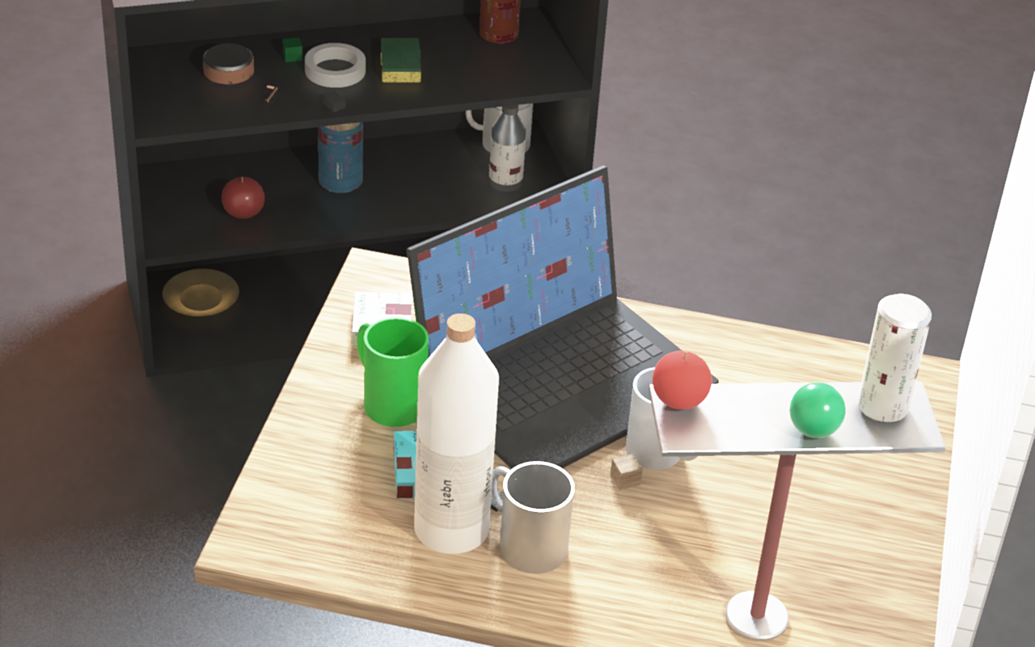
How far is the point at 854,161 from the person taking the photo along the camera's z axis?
4214 millimetres

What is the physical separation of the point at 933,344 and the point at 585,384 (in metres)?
1.420

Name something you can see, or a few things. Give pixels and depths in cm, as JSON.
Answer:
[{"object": "bottle", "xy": [455, 441], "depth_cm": 219.2}, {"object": "mug", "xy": [534, 515], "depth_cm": 222.8}]

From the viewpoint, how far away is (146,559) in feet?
10.602

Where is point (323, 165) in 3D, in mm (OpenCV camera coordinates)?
(-347, -282, 3553)

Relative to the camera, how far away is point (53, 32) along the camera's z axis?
14.548ft

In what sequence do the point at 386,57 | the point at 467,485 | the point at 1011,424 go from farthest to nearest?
1. the point at 386,57
2. the point at 467,485
3. the point at 1011,424

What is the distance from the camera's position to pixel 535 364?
2.552 metres

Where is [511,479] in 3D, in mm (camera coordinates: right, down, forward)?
(-7, 179, 2276)

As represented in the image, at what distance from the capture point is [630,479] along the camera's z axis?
7.857ft

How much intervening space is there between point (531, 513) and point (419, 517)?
0.148m

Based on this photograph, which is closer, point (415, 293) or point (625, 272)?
point (415, 293)

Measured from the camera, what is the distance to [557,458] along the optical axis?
2419 millimetres

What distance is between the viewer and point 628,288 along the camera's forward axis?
384.2cm

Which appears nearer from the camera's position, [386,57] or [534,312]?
[534,312]

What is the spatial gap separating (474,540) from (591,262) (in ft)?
1.566

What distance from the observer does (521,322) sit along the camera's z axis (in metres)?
2.574

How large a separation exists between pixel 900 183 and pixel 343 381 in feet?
6.439
